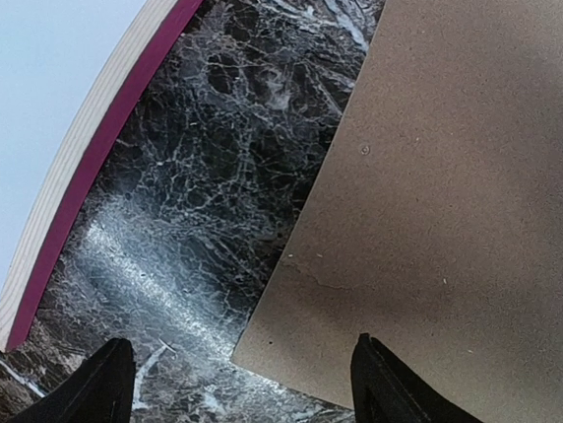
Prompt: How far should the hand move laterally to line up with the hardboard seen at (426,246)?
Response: Right 7.8 cm.

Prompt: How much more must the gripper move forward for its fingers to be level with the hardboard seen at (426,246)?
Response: 4.3 cm.

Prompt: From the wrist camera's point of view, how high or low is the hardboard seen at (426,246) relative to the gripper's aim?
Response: Up 0.9 cm.

